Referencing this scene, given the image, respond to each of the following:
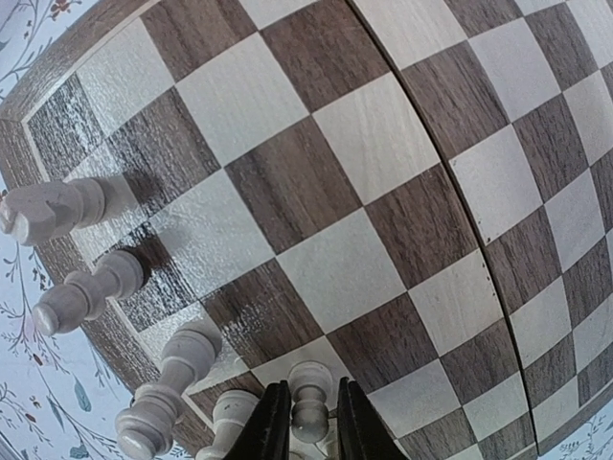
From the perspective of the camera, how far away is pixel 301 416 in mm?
82

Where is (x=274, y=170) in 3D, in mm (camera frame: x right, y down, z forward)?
(-10, -16, 92)

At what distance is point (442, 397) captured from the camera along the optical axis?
107mm

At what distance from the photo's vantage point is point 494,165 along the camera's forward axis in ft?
0.299

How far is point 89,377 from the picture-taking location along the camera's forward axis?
136mm

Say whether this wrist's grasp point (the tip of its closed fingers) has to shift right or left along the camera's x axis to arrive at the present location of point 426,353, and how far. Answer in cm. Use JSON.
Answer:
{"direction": "right", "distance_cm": 4.0}

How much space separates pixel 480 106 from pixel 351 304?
0.075 m

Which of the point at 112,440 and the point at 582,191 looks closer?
the point at 582,191

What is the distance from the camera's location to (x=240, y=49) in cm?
8.5

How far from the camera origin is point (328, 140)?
90mm

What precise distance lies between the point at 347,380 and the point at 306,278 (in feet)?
0.113

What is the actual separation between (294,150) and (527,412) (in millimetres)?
151

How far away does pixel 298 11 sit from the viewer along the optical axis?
3.27 inches

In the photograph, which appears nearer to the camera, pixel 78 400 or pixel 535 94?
pixel 535 94

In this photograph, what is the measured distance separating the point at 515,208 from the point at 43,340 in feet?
0.754

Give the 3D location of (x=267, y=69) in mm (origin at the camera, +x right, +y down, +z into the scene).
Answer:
(-12, -46, 87)

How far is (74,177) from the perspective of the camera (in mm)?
93

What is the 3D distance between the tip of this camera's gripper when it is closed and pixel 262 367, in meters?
0.021

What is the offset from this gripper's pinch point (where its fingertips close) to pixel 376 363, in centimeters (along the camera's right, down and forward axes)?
(2.2, -0.6, 1.1)

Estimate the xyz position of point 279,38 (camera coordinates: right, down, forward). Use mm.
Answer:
(-8, -55, 85)

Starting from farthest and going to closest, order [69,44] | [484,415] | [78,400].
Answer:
[78,400] → [484,415] → [69,44]

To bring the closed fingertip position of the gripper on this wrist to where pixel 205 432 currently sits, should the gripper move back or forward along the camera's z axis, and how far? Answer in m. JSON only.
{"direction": "forward", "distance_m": 0.018}

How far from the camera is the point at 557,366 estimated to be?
4.18 inches

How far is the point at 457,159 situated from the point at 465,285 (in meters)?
0.041

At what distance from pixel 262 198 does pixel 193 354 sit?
53mm

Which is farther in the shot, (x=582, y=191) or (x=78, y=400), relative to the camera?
(x=78, y=400)

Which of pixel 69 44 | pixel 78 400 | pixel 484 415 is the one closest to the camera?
pixel 69 44
